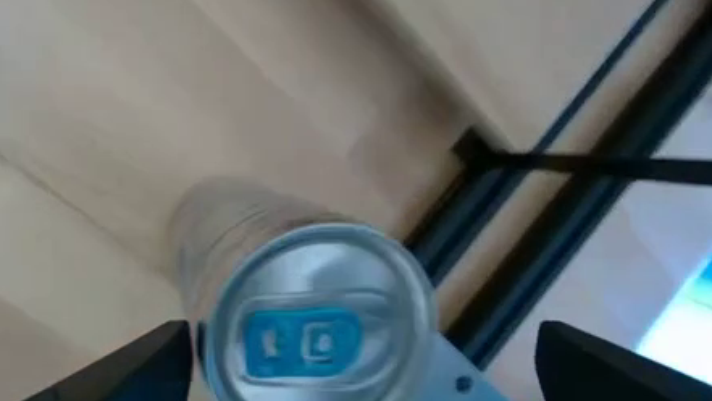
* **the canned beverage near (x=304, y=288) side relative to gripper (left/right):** left
